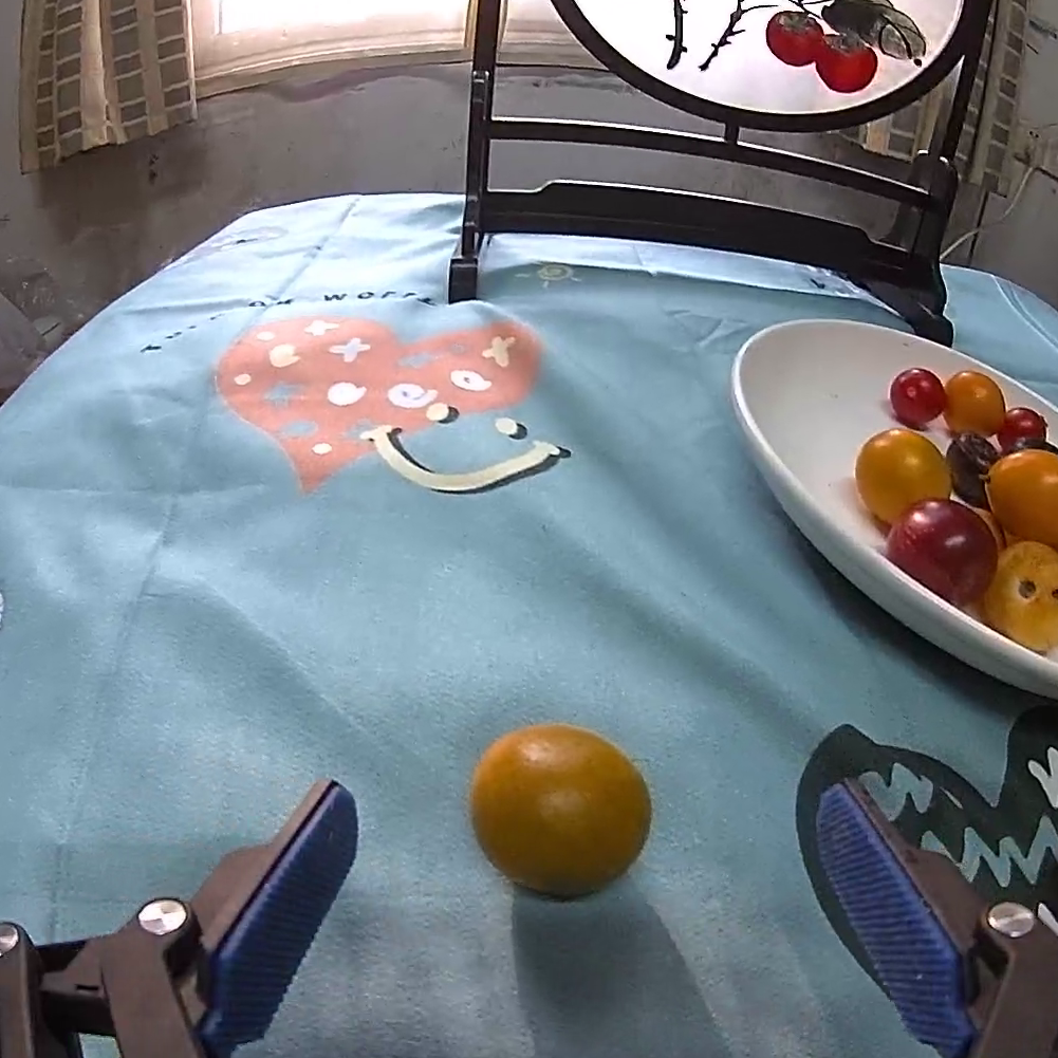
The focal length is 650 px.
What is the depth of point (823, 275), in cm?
49.4
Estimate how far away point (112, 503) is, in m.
0.20
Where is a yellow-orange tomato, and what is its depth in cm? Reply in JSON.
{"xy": [560, 810], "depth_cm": 12.5}
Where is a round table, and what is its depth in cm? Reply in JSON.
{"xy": [164, 625], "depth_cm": 17.3}
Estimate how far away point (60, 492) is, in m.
0.20
